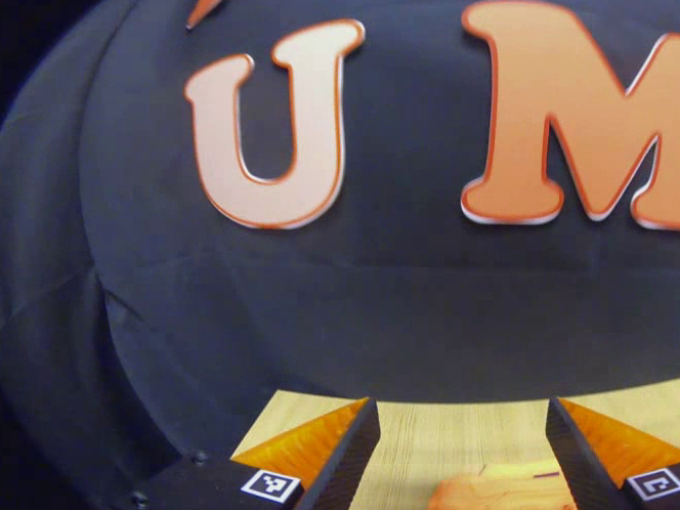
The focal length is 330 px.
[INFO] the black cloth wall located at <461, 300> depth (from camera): 42.1 centimeters
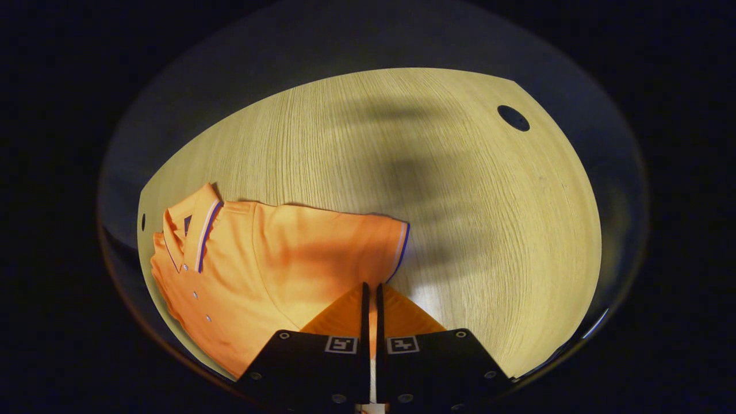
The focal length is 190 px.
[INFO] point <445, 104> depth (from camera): 17.2 centimeters
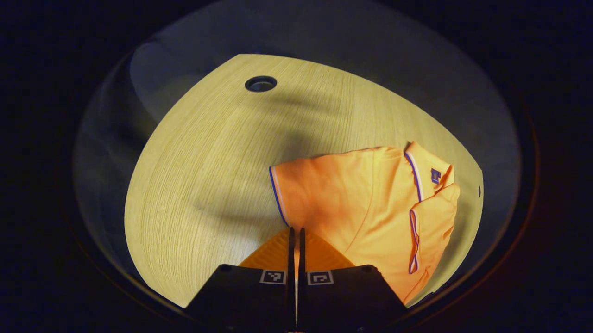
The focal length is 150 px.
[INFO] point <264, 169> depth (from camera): 19.3 centimeters
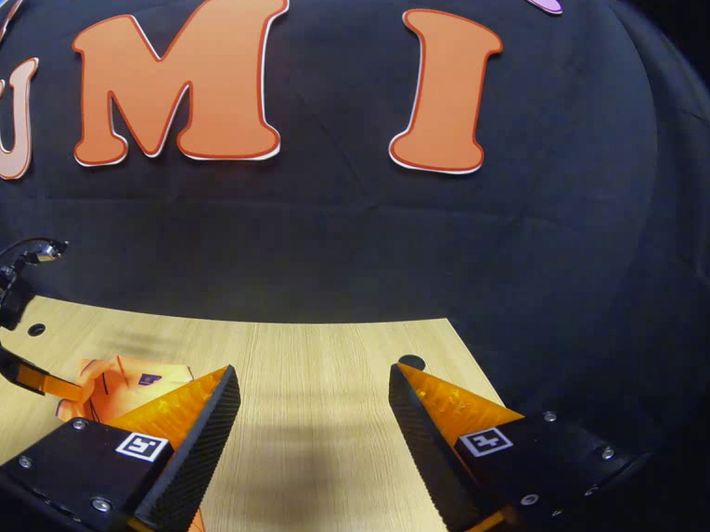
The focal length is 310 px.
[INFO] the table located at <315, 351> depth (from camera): 55.1 centimeters
